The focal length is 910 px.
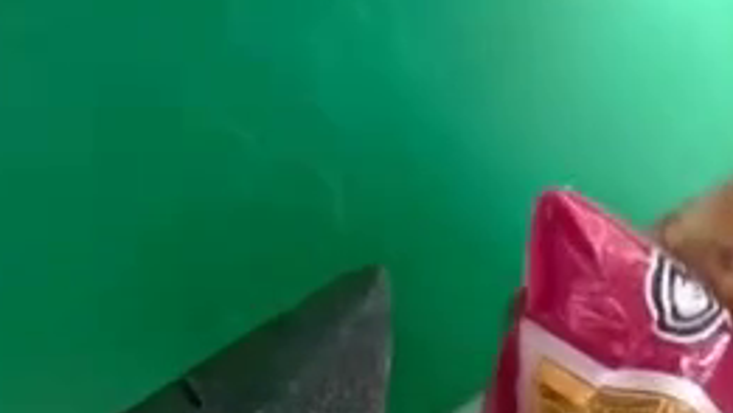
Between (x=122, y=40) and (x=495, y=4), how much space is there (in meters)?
0.092

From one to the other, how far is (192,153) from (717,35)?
164 mm

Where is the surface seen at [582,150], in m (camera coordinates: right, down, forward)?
(0.059, -0.015, 0.243)

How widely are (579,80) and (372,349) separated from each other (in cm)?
16.6

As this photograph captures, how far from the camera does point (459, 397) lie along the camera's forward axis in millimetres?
225

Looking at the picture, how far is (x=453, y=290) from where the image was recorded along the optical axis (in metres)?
0.225

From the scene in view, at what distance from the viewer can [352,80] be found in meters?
0.216

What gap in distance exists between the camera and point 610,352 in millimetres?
115

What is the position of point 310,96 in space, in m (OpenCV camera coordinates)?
(-0.012, -0.025, 0.211)

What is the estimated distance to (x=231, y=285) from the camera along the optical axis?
8.03 inches

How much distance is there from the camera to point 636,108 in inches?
9.92

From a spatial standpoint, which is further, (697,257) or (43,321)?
(43,321)

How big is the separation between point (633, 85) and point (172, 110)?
0.420 feet

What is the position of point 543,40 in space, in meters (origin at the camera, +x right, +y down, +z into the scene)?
(0.048, -0.045, 0.239)

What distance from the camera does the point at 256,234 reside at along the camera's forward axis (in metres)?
0.206

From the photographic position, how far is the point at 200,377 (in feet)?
0.261

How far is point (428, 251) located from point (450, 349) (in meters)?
0.025

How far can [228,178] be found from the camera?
0.668 feet

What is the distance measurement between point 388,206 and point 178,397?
14.5 centimetres
